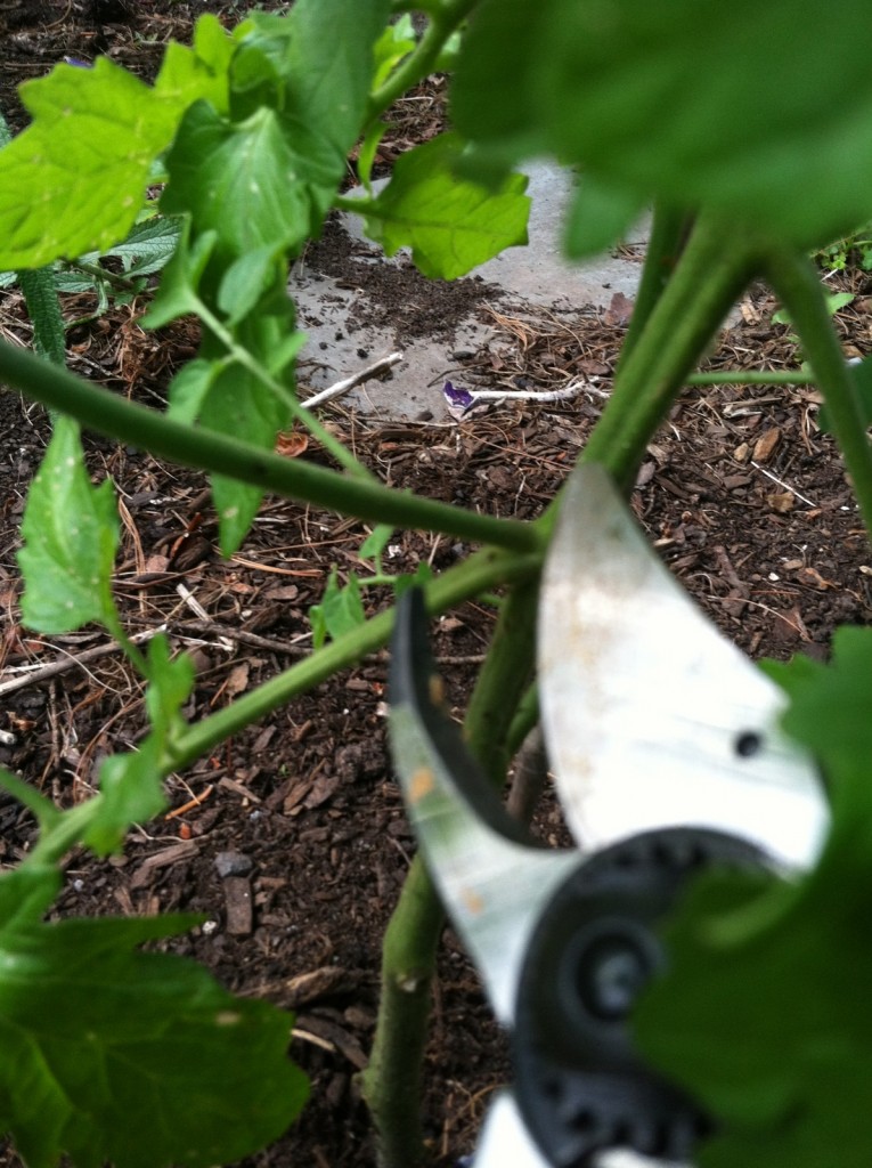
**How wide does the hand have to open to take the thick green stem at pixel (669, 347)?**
I'd say 10 mm.

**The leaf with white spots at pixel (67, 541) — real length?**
About 38 mm.

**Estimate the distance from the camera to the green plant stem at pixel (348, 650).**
That's 223 mm.

